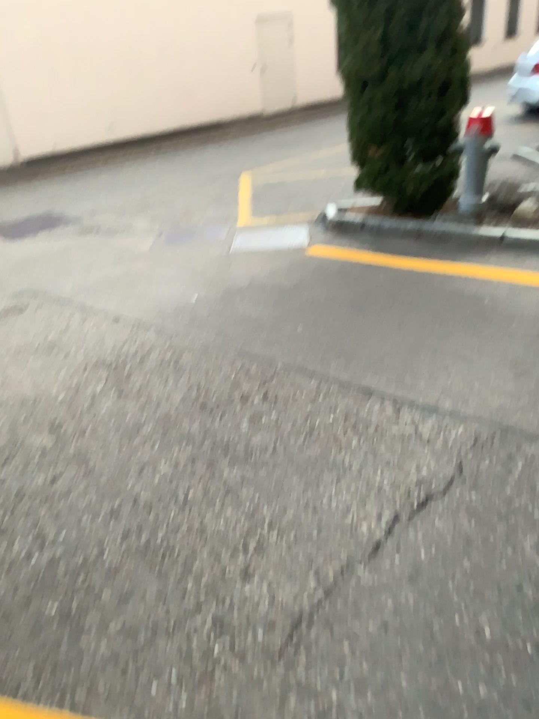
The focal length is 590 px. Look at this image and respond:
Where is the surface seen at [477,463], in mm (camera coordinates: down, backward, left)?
(435, -2311, -813)

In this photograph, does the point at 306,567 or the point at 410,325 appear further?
the point at 410,325

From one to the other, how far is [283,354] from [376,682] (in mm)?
2048

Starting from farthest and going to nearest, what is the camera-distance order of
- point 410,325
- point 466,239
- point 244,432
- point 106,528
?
point 466,239 > point 410,325 > point 244,432 > point 106,528

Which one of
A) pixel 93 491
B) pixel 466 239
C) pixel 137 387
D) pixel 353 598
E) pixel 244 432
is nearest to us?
pixel 353 598

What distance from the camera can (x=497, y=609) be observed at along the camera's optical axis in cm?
174

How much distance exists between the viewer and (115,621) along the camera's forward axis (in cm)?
187

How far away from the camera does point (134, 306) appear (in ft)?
14.6

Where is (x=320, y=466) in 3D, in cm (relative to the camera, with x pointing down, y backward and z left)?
(47, -244, -21)

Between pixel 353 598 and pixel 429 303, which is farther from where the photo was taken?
pixel 429 303

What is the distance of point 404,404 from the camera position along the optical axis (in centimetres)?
278

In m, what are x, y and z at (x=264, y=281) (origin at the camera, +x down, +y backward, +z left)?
(-0.55, -4.62, 0.03)

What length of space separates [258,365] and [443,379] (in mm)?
1004

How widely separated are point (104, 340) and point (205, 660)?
259 centimetres

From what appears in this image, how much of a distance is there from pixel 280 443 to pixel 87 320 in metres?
2.28

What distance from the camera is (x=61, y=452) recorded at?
277 centimetres

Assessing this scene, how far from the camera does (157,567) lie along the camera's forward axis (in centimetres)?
205

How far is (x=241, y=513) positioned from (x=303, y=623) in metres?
0.54

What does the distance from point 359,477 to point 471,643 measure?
2.59 ft

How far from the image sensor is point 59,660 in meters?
1.77

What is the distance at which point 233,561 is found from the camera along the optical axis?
2.04 m

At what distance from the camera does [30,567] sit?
6.99 ft

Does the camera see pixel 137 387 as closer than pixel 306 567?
No
